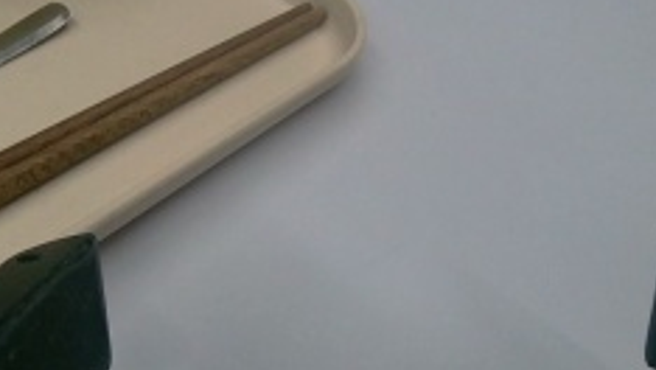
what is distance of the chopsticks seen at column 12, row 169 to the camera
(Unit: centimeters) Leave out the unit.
14.4

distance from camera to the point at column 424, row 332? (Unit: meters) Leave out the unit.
0.142

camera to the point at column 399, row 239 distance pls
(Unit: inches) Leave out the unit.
6.3

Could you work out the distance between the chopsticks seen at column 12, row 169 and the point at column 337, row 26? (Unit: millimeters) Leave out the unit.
112

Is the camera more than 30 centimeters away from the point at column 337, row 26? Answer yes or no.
no

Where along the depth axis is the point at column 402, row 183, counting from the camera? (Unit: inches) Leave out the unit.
6.8

